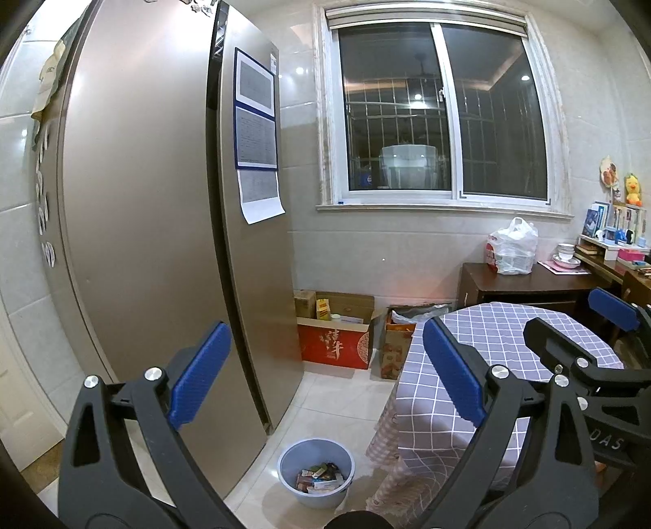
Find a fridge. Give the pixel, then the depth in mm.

(x=143, y=244), 419 mm

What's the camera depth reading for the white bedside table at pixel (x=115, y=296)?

There isn't a white bedside table in this view.

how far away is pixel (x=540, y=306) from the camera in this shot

Around 778 mm

